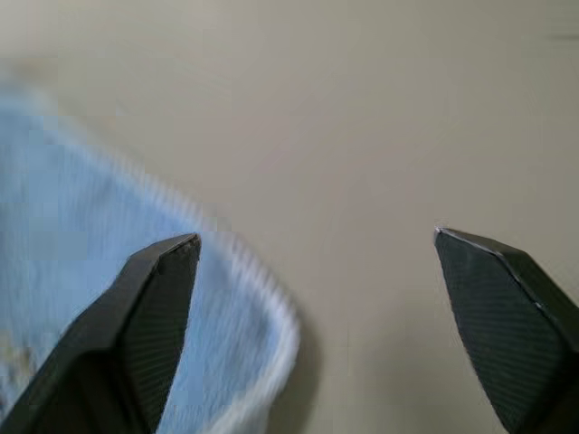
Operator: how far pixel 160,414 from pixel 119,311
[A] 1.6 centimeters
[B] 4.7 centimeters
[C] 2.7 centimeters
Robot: [C]
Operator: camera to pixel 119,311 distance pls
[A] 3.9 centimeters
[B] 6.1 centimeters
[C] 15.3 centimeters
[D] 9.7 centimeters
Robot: [B]
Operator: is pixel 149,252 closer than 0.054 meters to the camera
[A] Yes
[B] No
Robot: [B]
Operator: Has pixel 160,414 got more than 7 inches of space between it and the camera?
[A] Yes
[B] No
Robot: [B]
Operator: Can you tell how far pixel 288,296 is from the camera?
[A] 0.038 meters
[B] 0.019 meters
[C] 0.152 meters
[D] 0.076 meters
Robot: [C]
